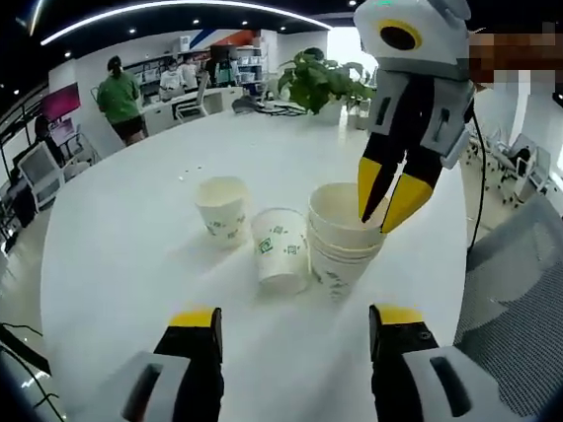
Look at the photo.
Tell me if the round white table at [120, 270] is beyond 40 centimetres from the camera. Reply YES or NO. NO.
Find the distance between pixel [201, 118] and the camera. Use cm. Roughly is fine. 98 centimetres.
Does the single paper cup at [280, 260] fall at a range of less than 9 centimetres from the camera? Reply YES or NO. NO.
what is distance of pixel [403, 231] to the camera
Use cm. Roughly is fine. 30 centimetres.
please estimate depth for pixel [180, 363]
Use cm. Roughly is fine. 5 centimetres.
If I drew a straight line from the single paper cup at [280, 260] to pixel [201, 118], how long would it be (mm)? 1034 millimetres.
